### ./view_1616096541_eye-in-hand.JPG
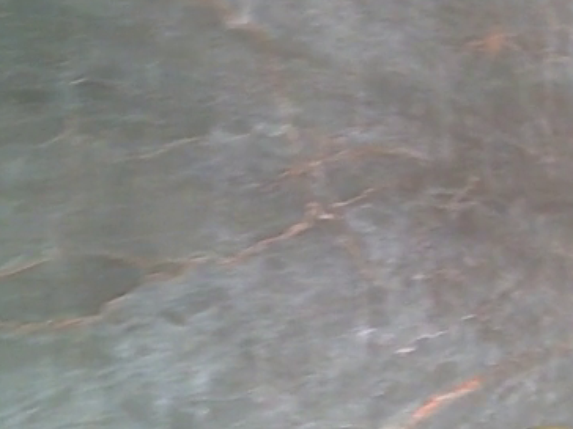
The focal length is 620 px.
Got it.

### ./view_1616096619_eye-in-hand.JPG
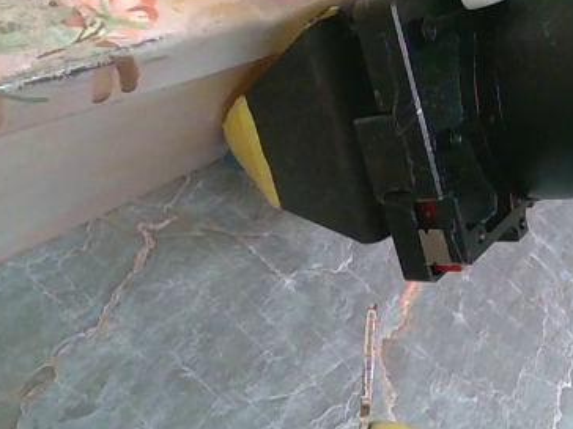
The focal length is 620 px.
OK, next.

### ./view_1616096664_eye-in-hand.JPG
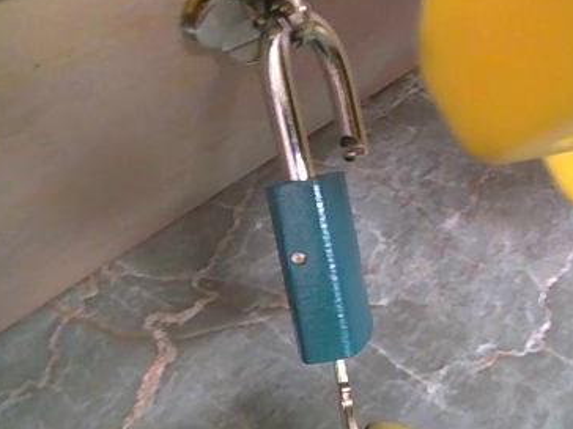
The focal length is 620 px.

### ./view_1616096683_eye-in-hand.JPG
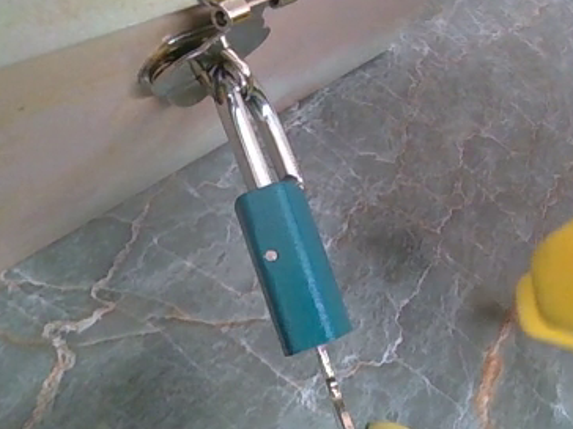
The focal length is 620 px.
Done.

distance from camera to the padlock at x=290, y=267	0.09 meters.
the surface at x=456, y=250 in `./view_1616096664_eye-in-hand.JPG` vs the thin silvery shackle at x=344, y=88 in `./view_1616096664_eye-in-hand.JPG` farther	The surface at x=456, y=250 in `./view_1616096664_eye-in-hand.JPG`.
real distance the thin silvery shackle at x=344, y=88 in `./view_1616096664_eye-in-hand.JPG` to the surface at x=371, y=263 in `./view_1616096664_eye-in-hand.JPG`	0.05 meters.
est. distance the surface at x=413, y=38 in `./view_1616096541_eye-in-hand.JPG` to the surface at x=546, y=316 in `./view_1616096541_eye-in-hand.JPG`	0.18 meters.
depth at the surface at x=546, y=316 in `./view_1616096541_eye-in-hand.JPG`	0.34 meters.
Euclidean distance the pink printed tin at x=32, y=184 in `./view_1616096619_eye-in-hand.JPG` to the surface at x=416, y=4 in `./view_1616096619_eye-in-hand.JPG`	0.10 meters.
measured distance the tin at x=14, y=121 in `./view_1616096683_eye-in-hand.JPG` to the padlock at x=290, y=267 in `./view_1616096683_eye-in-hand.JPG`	0.04 meters.
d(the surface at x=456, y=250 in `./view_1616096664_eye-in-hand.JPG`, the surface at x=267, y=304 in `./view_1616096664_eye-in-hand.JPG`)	0.04 meters.
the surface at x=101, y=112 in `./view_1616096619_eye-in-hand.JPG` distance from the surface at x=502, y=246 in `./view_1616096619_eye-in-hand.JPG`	0.21 meters.
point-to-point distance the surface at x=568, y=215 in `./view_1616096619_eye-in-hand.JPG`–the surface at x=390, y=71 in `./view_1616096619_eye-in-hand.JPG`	0.24 meters.
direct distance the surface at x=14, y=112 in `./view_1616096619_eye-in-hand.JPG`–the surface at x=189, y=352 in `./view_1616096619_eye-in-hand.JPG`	0.10 meters.
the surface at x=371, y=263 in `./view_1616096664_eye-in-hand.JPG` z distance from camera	0.13 meters.
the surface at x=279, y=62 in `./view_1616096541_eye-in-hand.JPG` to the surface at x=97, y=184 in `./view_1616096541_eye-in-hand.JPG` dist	0.08 meters.
